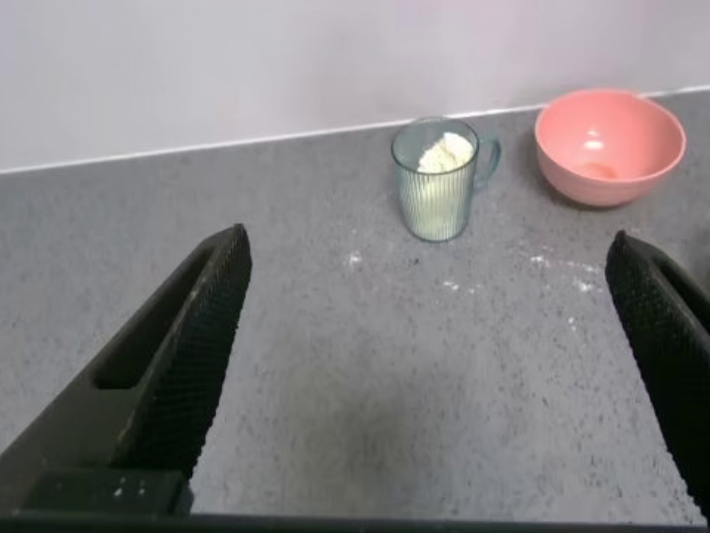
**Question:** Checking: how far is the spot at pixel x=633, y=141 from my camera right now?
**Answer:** 50.6 centimeters

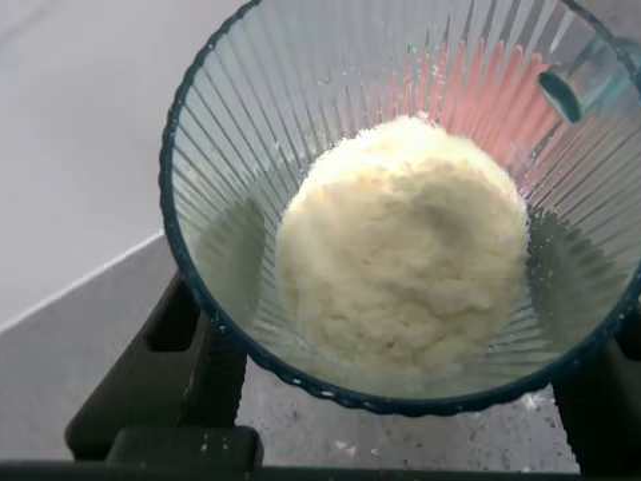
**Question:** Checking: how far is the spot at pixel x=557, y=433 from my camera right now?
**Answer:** 24.8 centimeters

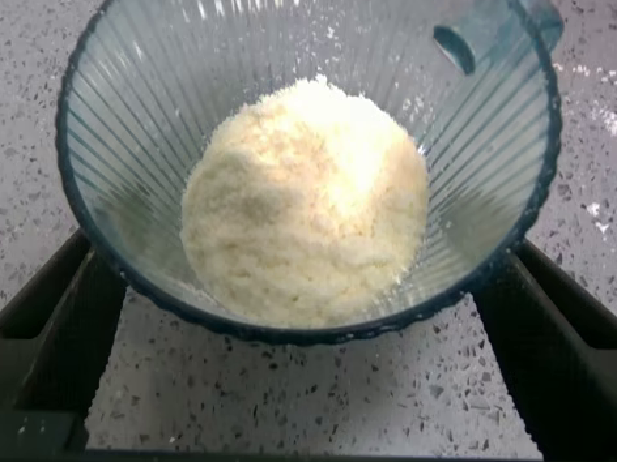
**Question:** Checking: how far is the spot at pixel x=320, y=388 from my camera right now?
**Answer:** 15.7 centimeters

